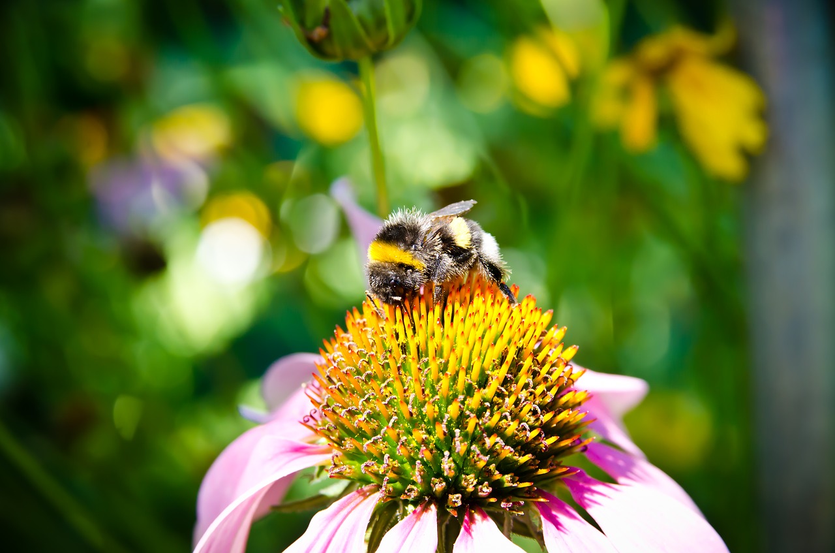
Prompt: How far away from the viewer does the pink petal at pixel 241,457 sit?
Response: 0.151m

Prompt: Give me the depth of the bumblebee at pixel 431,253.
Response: 0.143m

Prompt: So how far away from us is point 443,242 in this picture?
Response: 0.144m

